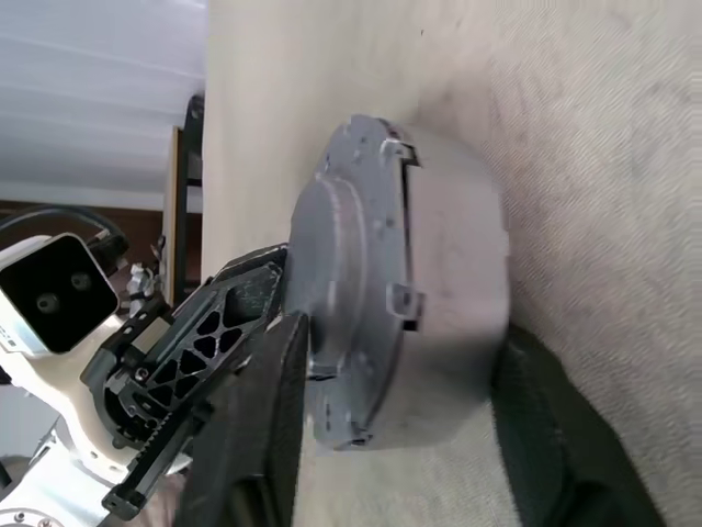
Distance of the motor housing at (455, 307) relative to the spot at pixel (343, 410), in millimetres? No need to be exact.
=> Roughly 38 mm.
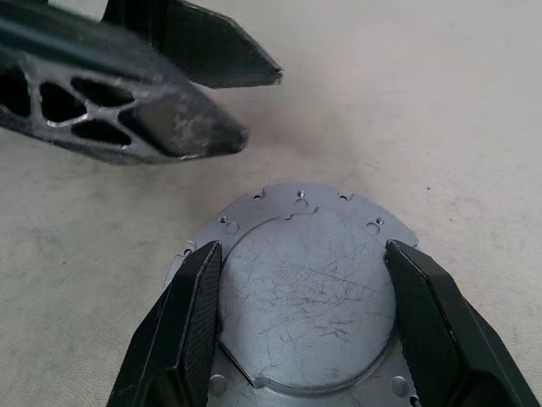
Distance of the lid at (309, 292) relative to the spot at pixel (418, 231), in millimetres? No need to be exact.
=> Roughly 61 mm.
